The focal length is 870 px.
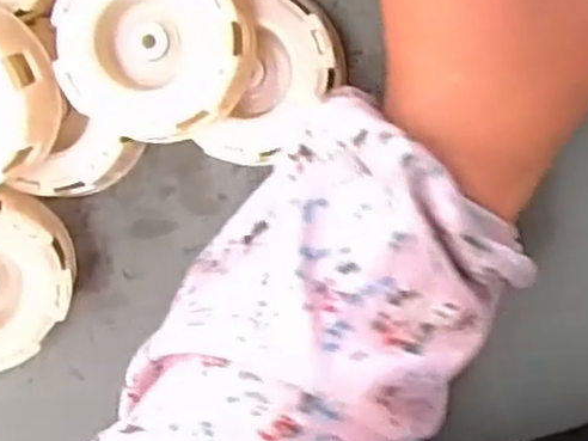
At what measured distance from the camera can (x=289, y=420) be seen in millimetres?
245

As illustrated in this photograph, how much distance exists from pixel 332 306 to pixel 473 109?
6.7cm

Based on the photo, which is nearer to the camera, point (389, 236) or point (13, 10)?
point (389, 236)

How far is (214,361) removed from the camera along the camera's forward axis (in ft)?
0.85

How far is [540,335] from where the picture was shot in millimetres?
295

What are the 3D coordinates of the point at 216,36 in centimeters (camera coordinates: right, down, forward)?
(-2.4, -5.8, 27.1)

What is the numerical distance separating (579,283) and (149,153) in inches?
6.20

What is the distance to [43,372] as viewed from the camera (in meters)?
0.33

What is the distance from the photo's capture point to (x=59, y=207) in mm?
317

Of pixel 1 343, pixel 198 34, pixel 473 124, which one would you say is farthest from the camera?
pixel 1 343

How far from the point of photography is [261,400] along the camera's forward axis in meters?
0.25

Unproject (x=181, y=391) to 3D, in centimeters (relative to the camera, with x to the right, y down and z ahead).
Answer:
(-3.3, 4.9, 26.0)

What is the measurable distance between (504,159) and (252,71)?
0.10 metres

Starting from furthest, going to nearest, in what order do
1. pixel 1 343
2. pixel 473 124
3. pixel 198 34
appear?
pixel 1 343 > pixel 198 34 > pixel 473 124

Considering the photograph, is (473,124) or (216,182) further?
(216,182)

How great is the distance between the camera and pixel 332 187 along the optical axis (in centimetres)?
25.5

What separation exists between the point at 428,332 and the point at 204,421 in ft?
0.22

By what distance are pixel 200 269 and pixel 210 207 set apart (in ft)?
0.09

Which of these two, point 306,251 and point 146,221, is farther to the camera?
point 146,221

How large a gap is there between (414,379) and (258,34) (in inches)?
4.90

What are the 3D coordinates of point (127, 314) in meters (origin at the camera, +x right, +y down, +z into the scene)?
(-0.061, 0.034, 0.326)

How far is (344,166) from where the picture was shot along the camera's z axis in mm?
251

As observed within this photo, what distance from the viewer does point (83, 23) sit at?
0.902 ft
